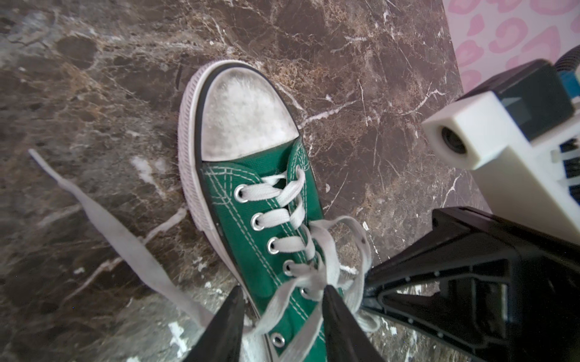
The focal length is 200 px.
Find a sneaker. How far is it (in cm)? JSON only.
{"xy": [248, 184], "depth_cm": 11.2}
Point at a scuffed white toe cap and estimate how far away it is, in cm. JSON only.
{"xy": [246, 119], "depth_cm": 11.5}
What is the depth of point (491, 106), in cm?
9.6
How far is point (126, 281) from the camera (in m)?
0.112
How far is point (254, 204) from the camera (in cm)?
11.4
